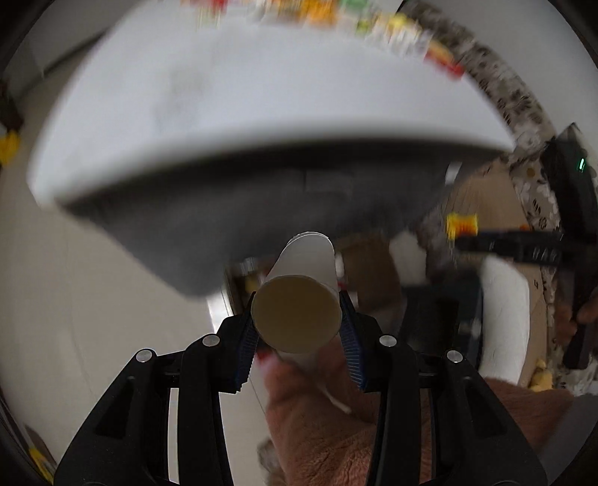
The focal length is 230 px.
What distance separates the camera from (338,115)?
172mm

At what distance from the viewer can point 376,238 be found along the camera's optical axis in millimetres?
585

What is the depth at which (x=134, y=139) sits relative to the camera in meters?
0.130

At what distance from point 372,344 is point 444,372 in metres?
0.030

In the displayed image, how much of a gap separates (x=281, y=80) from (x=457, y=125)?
9.02 inches

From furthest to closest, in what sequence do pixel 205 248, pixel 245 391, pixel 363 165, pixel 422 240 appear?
1. pixel 422 240
2. pixel 245 391
3. pixel 205 248
4. pixel 363 165

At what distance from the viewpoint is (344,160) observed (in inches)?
8.77

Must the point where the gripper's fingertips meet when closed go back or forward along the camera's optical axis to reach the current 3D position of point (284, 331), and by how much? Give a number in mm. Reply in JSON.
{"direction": "back", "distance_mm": 39}

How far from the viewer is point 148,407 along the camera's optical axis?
0.043m

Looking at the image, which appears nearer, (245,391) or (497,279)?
(497,279)

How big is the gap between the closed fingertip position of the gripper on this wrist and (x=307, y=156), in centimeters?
13.0

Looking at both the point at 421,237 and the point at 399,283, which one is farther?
the point at 421,237

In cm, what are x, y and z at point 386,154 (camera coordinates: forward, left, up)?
(23.1, -9.5, 9.8)

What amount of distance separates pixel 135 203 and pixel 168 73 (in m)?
0.136

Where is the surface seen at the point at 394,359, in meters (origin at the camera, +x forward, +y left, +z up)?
(0.065, -0.031, -0.039)

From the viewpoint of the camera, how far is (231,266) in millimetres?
522

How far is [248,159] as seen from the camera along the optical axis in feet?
0.569

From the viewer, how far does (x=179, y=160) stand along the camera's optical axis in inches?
5.49

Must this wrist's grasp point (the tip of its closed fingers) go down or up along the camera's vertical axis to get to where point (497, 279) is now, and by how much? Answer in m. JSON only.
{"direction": "down", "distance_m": 0.070}

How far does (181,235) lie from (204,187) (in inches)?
4.86

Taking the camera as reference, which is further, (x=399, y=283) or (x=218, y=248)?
(x=399, y=283)

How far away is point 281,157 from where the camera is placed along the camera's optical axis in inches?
7.31

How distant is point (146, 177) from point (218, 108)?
0.077 meters

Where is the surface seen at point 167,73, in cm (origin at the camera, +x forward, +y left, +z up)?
(15.4, 13.4, 17.0)

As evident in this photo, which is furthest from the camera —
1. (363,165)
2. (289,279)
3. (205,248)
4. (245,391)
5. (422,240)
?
(422,240)

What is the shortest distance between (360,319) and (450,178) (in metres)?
0.410

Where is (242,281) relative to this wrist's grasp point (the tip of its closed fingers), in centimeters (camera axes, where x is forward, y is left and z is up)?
(35.0, 12.5, -4.9)
